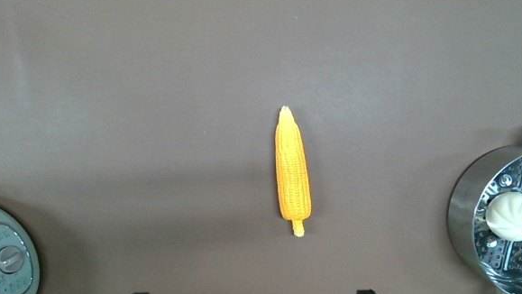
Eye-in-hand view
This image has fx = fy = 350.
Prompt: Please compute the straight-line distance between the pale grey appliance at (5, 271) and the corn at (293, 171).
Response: 44.7 centimeters

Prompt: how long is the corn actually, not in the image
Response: 21.0 centimeters

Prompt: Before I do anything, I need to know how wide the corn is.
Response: 5.1 centimeters

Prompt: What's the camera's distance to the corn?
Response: 53.8 centimeters

